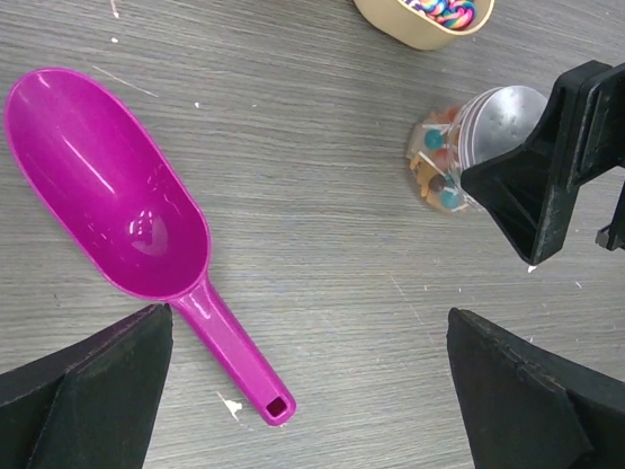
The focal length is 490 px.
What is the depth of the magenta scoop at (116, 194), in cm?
25.9
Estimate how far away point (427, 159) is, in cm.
33.8
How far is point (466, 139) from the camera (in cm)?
30.8
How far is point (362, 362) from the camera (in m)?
0.35
